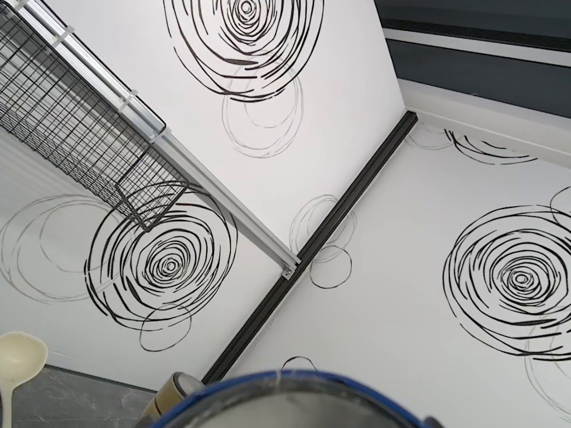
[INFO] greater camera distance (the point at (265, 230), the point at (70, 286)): The point at (265, 230).
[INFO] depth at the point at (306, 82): 0.810 m.
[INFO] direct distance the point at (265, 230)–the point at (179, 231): 0.196 m.
